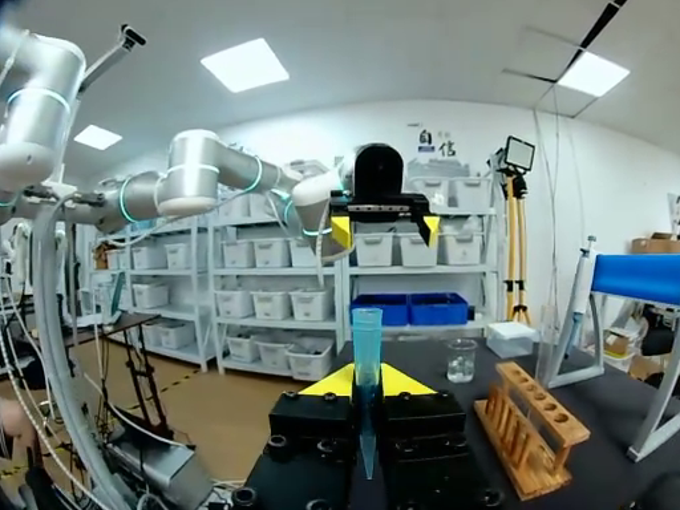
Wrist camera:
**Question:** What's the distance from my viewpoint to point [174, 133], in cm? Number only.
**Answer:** 290.1

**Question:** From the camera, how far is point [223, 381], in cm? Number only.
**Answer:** 208.2

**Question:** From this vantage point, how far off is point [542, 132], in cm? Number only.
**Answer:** 219.3

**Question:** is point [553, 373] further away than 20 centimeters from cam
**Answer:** Yes.

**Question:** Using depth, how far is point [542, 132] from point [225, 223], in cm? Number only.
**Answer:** 328.7

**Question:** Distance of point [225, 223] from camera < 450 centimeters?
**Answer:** Yes.

